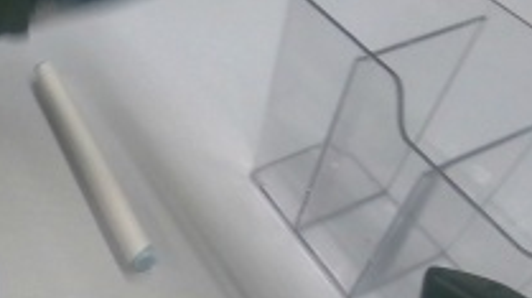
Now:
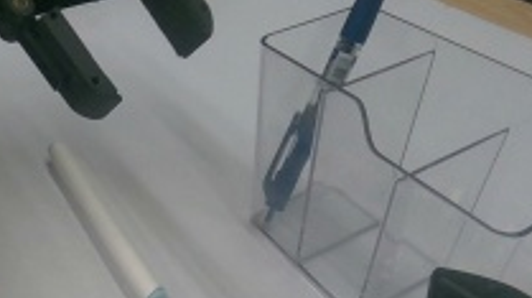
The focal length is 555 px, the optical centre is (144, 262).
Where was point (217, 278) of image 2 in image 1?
[209, 238]
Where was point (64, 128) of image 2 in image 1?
[54, 44]
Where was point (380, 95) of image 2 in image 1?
[415, 63]
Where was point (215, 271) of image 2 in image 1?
[207, 229]
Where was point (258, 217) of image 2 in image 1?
[259, 173]
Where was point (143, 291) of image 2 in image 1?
[132, 249]
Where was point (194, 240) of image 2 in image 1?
[188, 191]
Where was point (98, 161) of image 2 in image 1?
[89, 88]
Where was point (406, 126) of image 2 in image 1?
[435, 96]
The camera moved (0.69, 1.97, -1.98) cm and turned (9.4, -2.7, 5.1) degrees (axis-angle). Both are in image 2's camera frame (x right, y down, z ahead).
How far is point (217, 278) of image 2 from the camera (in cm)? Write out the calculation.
In image 1: (209, 238)
Lens distortion: small
Corrected for the turn = (209, 238) rotated by (-9.4, 2.7, -5.1) degrees = (238, 322)
Disparity in y = 322 − 278 = 44 px
Pixels from centre = 322 − 262 = 60 px
Depth = (focal length × move down − pixels from centre × move ahead) ÷ disparity = (555 × 1.97 − 60 × (-1.98)) ÷ 44 = (1093.35 − (-118.8)) ÷ 44 = 1212.15 ÷ 44 = 27.5 cm
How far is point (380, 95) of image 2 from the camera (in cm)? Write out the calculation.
In image 1: (415, 63)
Lens distortion: small
Corrected for the turn = (415, 63) rotated by (-9.4, 2.7, -5.1) degrees = (420, 134)
Disparity in x = 420 − 380 = 40 px
Pixels from centre = 420 − 144 = 276 px
Depth = (focal length × move right − pixels from centre × move ahead) ÷ disparity = (555 × 0.69 − 276 × (-1.98)) ÷ 40 = (382.95 − (-546.48)) ÷ 40 = 929.43 ÷ 40 = 23.2 cm
